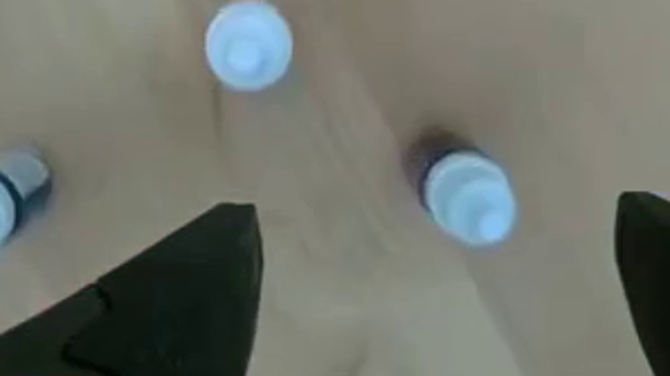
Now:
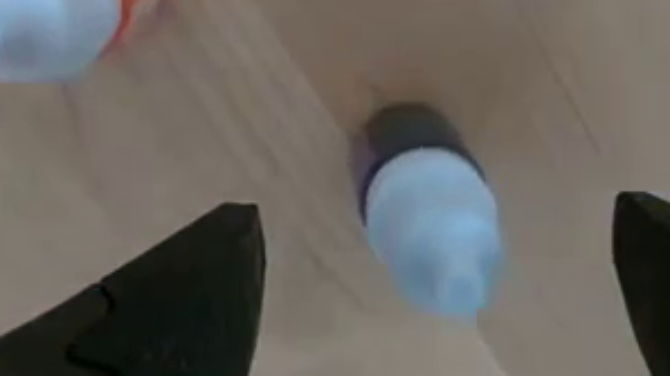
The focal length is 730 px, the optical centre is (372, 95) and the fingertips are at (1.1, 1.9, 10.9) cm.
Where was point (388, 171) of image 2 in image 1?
[437, 169]
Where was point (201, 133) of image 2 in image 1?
[303, 140]
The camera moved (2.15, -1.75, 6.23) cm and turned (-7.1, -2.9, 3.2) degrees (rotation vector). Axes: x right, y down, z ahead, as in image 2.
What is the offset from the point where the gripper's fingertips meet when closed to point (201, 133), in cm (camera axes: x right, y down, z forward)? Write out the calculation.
Same point in image 1: (303, 140)
Lens distortion: small
Corrected for the turn = (303, 140) rotated by (7.1, 2.9, -3.2) degrees = (340, 52)
Parallax in x = 340 - 201 = 139 px
Pixels from centre = 340 - 372 = -32 px
Depth = (focal length * move right - pixels from centre * move ahead) / parallax = (730 * 2.15 - (-32) * 6.23) / 139 = (1569.5 - (-199.36)) / 139 = 1768.86 / 139 = 12.7 cm
Right of the camera = (x - centre x) * depth / focal length = (201 - 372) * 12.7 / 730 = -3.0 cm
Down from the camera = (y - centre y) * depth / focal length = (133 - 95) * 12.7 / 730 = 0.7 cm
From the fingertips = (right, down, depth) - fingertips = (-3.0, 0.7, 12.7) - (1.1, 1.9, 10.9) = (-4.1, -1.2, 1.8) cm
Would the fingertips close on that exact spot? no
